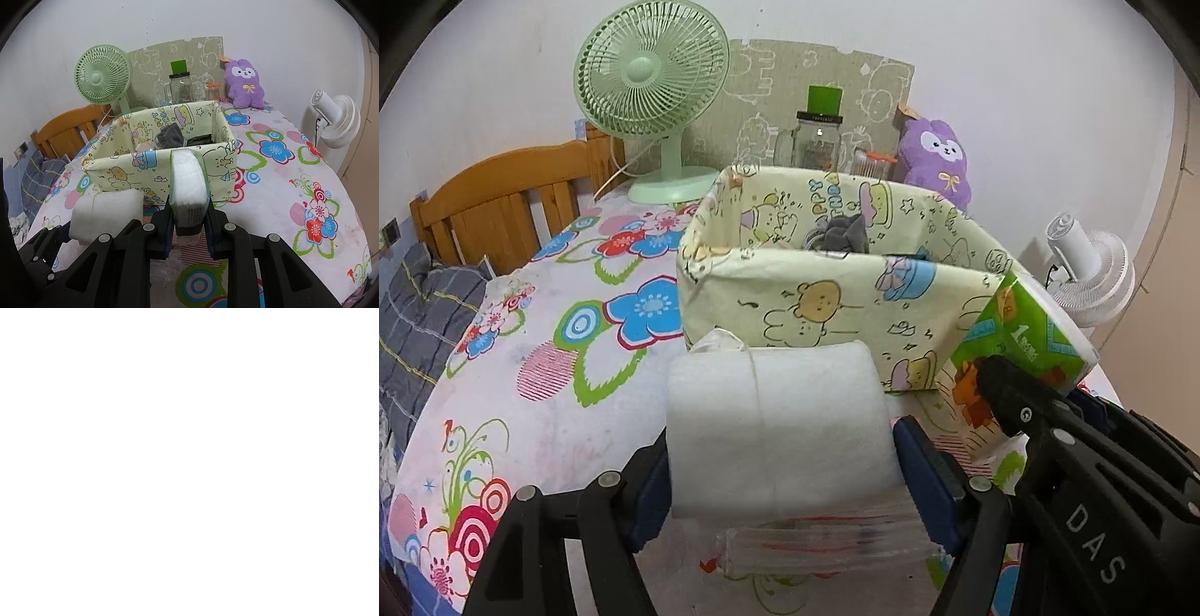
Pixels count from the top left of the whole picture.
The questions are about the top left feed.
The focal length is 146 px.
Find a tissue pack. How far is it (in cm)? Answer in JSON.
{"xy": [188, 183], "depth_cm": 8.8}
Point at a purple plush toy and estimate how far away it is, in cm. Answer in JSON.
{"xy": [245, 84], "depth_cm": 42.7}
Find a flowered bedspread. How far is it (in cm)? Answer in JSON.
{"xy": [296, 165], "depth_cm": 22.4}
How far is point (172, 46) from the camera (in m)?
0.453
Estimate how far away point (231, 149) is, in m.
0.140
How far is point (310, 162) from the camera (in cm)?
22.4
